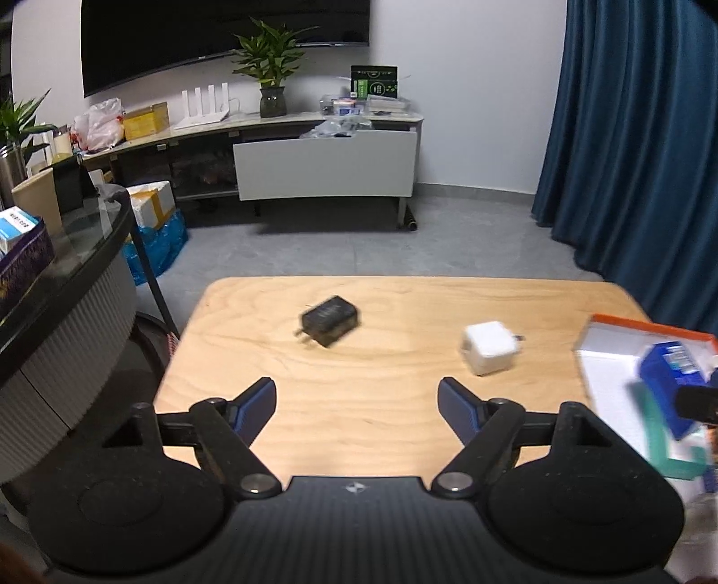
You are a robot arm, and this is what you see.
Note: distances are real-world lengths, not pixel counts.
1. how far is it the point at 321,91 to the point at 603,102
120.2 centimeters.
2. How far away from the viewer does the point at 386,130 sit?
103.4 centimeters.
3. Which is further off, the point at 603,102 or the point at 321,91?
The point at 321,91.
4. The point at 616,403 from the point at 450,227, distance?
119.0 centimeters.
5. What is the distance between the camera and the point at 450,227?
134.4 centimeters.
